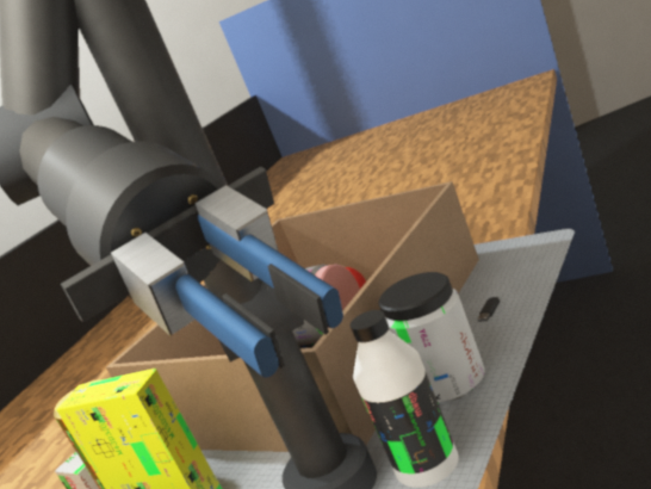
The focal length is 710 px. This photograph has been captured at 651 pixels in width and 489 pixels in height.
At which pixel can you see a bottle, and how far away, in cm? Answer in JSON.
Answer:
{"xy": [401, 403], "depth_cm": 57.5}

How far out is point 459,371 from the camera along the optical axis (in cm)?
68.9

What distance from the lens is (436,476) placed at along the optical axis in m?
0.60

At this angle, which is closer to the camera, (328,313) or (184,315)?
(328,313)

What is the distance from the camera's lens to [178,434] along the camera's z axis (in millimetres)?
634

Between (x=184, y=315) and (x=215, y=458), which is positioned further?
(x=215, y=458)

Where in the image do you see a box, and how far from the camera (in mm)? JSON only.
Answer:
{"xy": [146, 453], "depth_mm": 625}

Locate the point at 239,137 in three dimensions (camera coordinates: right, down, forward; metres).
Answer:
(-0.250, -0.309, 2.072)

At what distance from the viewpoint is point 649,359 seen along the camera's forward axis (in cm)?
166.8

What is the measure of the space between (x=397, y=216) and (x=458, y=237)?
0.10 metres

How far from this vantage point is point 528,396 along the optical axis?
5.622 feet

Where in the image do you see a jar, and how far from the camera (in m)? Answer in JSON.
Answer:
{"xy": [435, 332], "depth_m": 0.672}

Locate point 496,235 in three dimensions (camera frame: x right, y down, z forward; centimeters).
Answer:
(25.1, -1.3, 104.3)

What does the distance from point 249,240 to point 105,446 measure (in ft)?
1.27

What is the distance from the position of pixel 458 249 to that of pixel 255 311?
0.45 metres

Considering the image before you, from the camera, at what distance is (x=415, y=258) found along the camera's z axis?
83.2 centimetres

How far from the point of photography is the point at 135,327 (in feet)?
4.25

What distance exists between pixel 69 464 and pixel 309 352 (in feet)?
1.19

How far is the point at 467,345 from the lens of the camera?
0.69 meters
